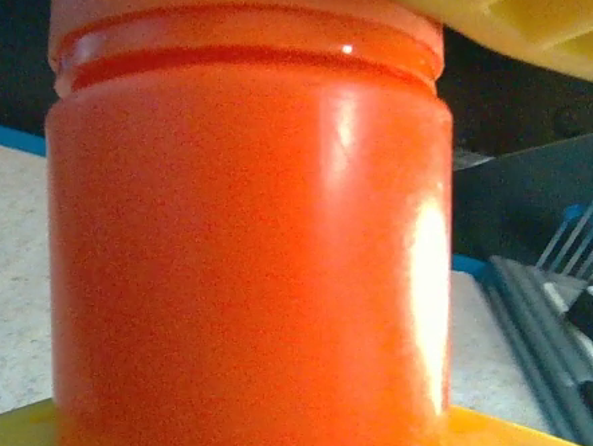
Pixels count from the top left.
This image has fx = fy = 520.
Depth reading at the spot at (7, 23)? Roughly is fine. 563 millimeters
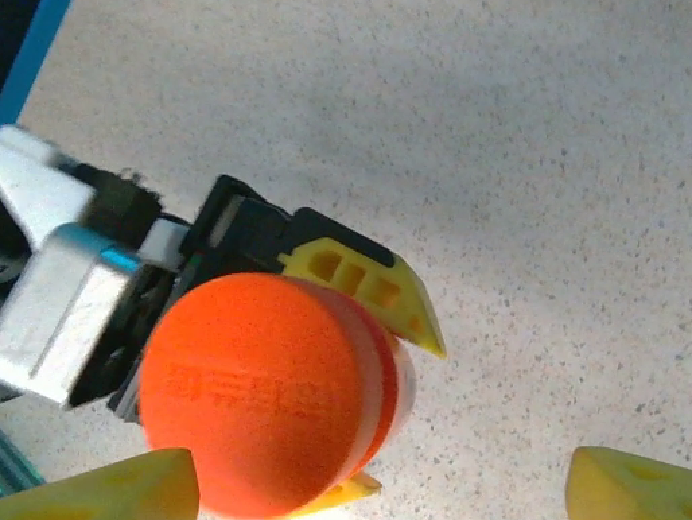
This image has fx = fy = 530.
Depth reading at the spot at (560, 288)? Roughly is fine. 325 millimeters
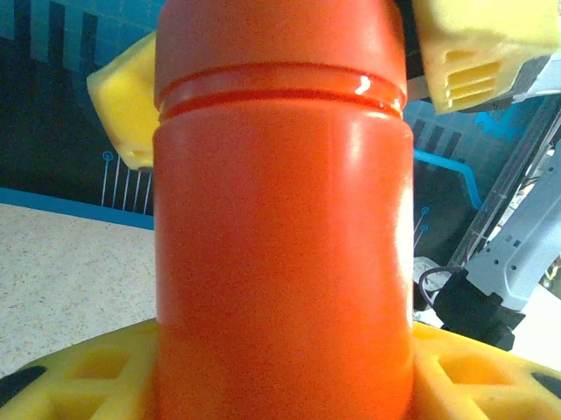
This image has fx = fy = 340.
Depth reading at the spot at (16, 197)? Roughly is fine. 572 millimeters
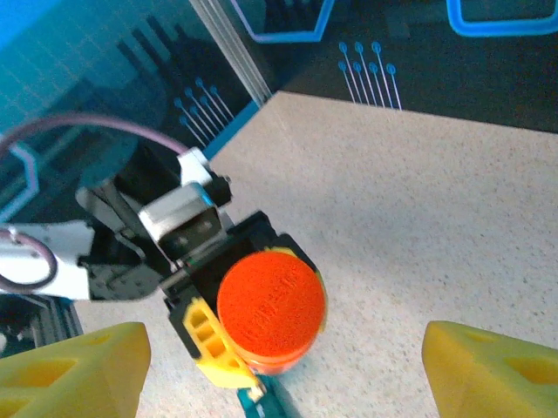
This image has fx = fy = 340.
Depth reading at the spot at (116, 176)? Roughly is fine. 256 millimeters
